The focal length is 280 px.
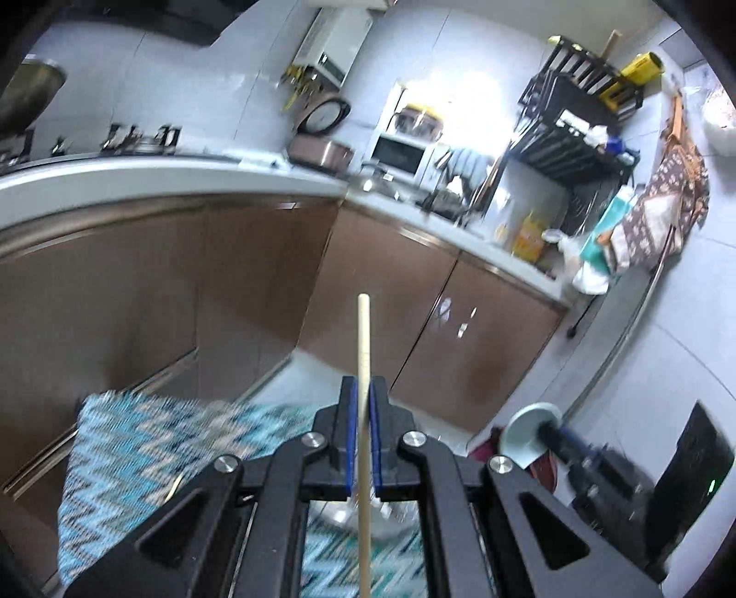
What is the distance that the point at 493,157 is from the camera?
3.978ft

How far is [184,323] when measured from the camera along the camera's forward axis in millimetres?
472

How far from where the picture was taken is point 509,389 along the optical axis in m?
0.980

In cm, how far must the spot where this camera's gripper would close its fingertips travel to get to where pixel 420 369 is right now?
97.5

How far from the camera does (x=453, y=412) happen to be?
1087mm

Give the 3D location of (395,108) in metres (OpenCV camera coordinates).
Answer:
(0.170, -1.087, 1.236)

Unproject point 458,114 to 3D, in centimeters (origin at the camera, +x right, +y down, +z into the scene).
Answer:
(50.1, -103.8, 118.0)

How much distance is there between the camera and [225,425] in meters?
0.366

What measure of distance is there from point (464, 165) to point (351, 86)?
0.821 metres

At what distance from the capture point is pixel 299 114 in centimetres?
117.0

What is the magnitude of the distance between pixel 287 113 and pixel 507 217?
1.198m

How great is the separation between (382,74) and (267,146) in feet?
2.512

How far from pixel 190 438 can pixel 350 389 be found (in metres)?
0.360

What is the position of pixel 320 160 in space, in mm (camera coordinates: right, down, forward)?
(-202, -690, 1164)

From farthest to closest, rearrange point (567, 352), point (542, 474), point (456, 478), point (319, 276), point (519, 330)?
point (319, 276)
point (519, 330)
point (567, 352)
point (542, 474)
point (456, 478)

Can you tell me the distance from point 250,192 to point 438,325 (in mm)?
748

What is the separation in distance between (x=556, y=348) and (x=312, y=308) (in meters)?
0.930

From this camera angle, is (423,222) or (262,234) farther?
(423,222)

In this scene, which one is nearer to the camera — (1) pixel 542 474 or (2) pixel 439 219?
(1) pixel 542 474

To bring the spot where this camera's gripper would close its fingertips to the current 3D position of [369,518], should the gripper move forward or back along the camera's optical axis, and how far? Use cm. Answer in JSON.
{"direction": "back", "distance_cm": 3.1}

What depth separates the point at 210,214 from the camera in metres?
0.420

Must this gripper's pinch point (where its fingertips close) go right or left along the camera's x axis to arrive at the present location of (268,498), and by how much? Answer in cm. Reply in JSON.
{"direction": "left", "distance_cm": 2.4}

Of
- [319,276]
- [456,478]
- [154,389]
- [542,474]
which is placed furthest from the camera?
[319,276]

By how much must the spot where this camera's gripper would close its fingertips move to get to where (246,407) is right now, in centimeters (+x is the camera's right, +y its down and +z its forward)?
(-19.0, 12.2, 27.9)

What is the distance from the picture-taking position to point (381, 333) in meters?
1.058

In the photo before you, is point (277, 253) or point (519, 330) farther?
point (519, 330)

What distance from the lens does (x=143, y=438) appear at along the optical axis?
10.94 inches
